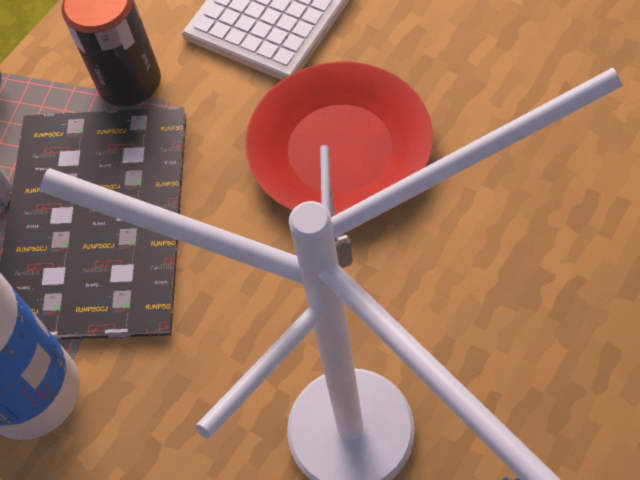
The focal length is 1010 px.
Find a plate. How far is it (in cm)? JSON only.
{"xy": [343, 118], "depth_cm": 97.1}
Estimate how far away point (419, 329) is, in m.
0.867
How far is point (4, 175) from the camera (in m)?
0.954
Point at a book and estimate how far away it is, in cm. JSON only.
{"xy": [87, 248], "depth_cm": 91.9}
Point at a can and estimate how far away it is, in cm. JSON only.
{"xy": [114, 49], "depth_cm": 92.4}
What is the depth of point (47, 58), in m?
1.043
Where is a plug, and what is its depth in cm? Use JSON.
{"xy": [344, 251], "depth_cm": 76.9}
